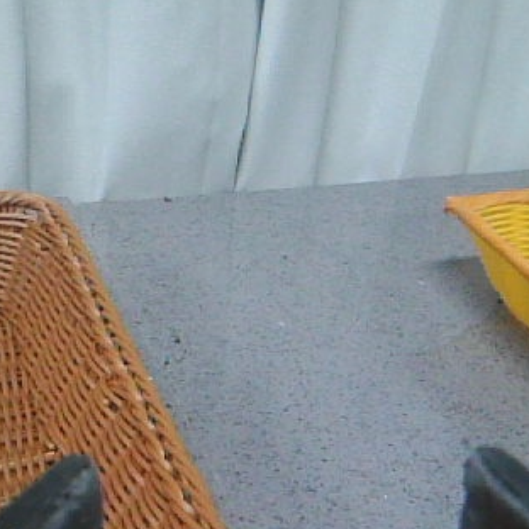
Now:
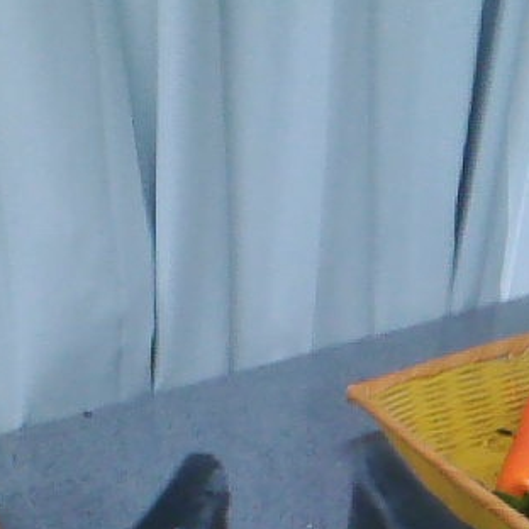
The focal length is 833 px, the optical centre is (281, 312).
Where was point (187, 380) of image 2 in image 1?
[269, 185]
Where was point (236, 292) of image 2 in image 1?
[334, 100]
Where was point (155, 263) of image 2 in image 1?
[257, 48]
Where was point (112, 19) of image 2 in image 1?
out of view
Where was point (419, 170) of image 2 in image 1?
out of view
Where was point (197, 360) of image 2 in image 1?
[284, 166]
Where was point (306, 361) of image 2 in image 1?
[393, 187]
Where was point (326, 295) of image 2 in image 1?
[426, 120]
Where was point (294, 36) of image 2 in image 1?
out of view
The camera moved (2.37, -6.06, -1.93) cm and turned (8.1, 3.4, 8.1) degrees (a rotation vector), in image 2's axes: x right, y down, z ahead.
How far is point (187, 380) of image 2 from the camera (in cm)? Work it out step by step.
In image 1: (269, 185)
Lens distortion: small
Corrected for the turn = (269, 185) rotated by (-8.1, -3.4, -8.1) degrees = (211, 310)
Disparity in y = 310 − 380 = -70 px
Pixels from centre = 310 − 312 = -2 px
Depth = (focal length × move down − pixels from centre × move ahead) / disparity = (833 × (-6.06) − (-2) × (-1.93)) / (-70) = (-5047.98 − 3.86) / (-70) = -5051.84 / (-70) = 72.2 cm
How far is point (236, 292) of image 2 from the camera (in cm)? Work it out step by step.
In image 1: (334, 100)
Lens distortion: small
Corrected for the turn = (334, 100) rotated by (-8.1, -3.4, -8.1) degrees = (262, 220)
Disparity in y = 220 − 292 = -72 px
Pixels from centre = 220 − 312 = -92 px
Depth = (focal length × move down − pixels from centre × move ahead) / disparity = (833 × (-6.06) − (-92) × (-1.93)) / (-72) = (-5047.98 − 177.56) / (-72) = -5225.54 / (-72) = 72.6 cm
